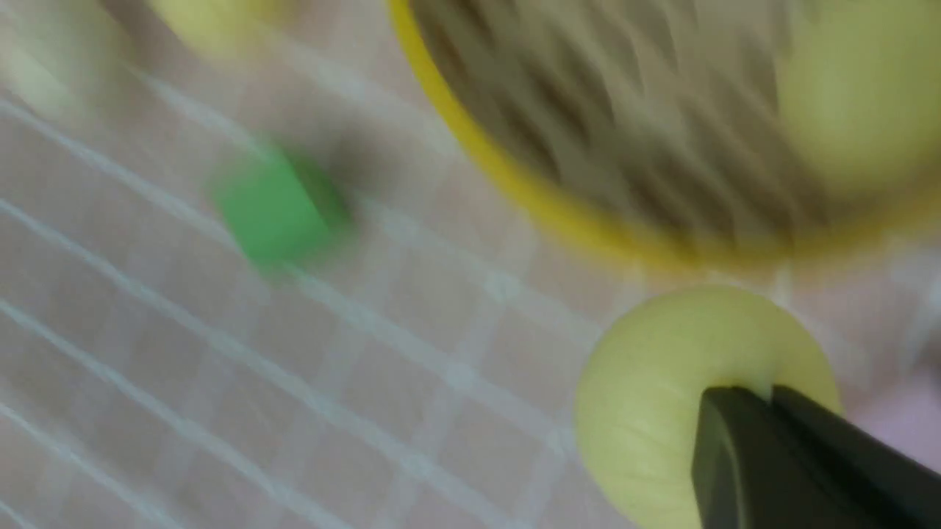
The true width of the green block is 4.1cm.
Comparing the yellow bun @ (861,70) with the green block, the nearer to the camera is the yellow bun.
